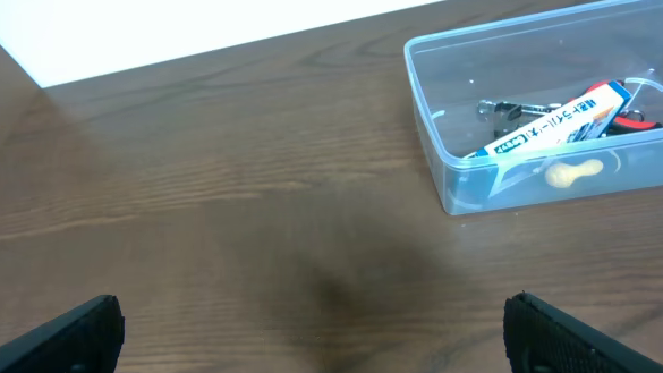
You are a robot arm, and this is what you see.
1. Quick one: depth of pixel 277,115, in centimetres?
52.0 centimetres
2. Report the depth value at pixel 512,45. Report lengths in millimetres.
411 millimetres
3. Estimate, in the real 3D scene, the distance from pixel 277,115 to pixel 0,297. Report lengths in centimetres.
39.3 centimetres
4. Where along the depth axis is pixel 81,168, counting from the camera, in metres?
0.523 metres
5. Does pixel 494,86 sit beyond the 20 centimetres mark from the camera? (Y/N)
Y
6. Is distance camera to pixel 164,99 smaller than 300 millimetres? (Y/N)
N
